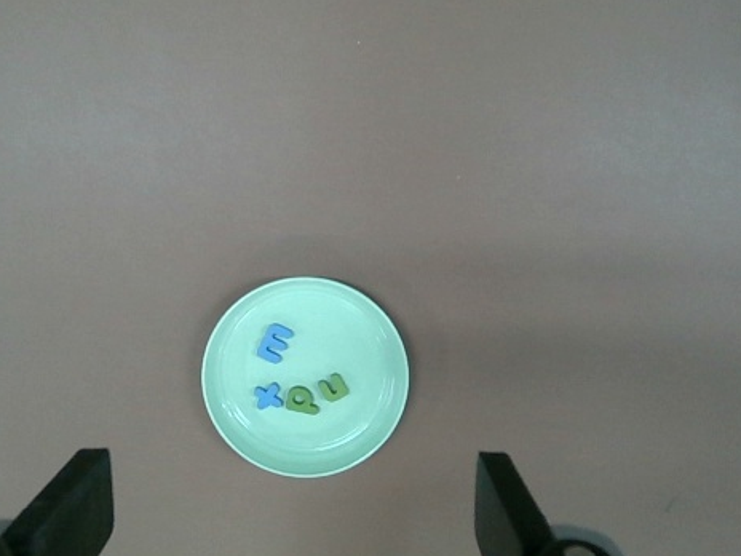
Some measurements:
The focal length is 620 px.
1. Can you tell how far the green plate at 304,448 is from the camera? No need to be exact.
I'd say 62 cm.
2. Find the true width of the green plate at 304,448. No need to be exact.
Something like 20 cm.
